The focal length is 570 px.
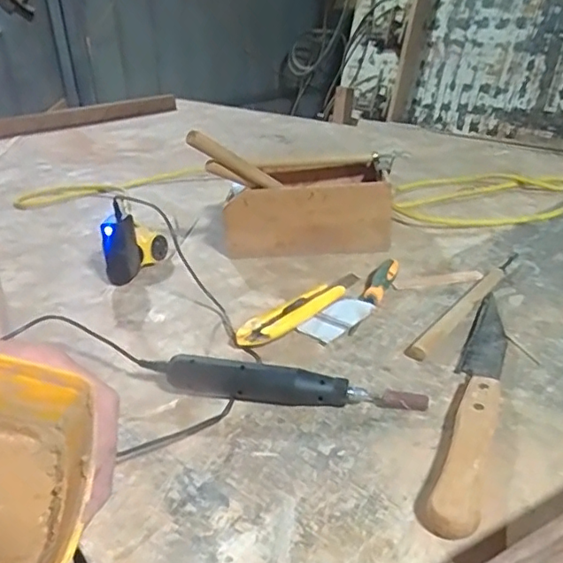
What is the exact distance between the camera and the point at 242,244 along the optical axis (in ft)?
2.354

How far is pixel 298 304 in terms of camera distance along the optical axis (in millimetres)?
559

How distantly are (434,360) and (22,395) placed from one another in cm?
32.8

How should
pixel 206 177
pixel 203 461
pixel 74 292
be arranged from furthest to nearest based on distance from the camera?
1. pixel 206 177
2. pixel 74 292
3. pixel 203 461

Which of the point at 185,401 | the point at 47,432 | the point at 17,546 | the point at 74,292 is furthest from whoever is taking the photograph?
the point at 74,292

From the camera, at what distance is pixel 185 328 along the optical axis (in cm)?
56.6

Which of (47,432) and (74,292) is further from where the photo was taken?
(74,292)

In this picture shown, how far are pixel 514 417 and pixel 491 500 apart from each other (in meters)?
0.090

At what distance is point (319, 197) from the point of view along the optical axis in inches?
26.89

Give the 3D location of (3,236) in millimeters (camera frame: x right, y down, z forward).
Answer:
(-427, -69, 881)

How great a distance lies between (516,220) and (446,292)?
0.232 m

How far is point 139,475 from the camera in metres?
0.386

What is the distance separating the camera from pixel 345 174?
2.720ft

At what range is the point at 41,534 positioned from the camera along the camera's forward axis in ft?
0.875

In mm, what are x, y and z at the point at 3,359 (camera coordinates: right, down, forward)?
(-132, 37, 272)

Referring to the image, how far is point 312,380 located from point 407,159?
83.0cm

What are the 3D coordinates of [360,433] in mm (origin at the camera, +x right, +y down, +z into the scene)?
(57, 109, 411)

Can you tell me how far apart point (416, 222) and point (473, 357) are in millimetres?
346

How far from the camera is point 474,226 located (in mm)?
750

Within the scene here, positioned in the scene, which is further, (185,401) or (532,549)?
(185,401)

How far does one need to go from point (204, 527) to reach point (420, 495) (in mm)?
134

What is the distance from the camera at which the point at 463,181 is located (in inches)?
36.95
